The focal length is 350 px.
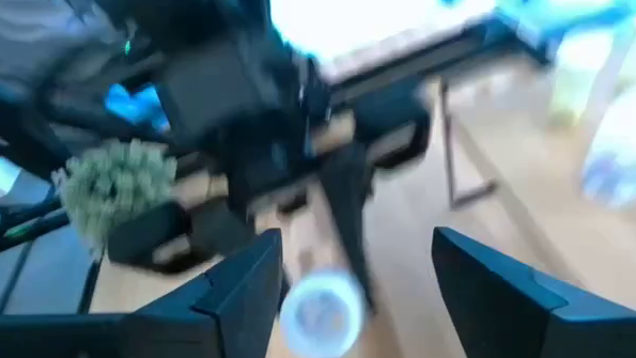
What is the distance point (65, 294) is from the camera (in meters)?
1.68

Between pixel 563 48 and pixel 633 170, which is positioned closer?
pixel 633 170

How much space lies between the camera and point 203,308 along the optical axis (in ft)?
0.20

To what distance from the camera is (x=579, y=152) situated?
242 millimetres

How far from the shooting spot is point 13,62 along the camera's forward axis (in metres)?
0.74

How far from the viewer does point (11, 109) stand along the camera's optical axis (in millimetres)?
467

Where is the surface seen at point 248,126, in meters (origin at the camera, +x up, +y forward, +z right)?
(0.025, 0.170, -0.034)

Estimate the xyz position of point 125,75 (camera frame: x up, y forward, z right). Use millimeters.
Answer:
(250, 849, -464)

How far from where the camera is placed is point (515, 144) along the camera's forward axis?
26.1 centimetres

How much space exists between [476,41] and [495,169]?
404mm

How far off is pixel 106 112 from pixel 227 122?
471mm

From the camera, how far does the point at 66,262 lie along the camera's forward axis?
6.015ft

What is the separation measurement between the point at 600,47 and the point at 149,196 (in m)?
0.50

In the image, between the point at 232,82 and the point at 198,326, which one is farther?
the point at 232,82

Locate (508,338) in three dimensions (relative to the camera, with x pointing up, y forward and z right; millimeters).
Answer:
(-32, 67, 38)

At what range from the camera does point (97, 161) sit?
0.47 metres

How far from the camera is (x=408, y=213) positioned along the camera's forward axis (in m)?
0.42

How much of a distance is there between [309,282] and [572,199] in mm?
196

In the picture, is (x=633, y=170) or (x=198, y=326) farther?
(x=633, y=170)

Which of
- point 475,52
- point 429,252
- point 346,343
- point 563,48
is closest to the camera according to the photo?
point 346,343

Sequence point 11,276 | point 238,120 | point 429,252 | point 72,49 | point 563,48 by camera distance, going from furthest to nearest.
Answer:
point 11,276 > point 72,49 > point 429,252 > point 563,48 > point 238,120

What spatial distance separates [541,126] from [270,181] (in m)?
0.22

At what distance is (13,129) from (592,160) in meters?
0.66
